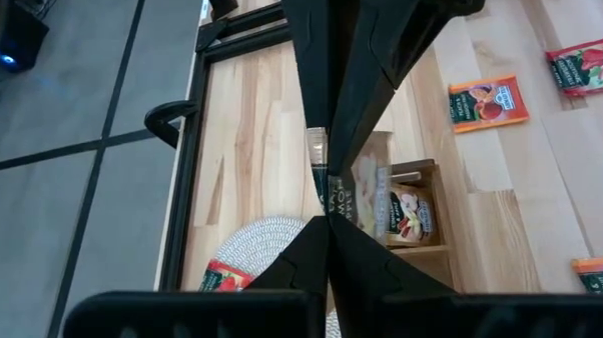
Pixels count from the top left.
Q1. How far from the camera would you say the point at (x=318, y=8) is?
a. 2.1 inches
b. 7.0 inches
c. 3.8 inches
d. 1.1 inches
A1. c

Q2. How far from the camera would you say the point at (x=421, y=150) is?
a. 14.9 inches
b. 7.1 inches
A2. a

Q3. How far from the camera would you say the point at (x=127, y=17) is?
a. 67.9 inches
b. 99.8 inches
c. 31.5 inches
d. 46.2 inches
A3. b

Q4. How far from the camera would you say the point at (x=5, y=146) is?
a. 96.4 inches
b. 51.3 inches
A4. a

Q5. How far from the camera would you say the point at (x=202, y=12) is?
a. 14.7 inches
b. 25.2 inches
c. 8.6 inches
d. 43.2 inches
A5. b

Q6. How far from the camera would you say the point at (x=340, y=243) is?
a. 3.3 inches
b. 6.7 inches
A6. a

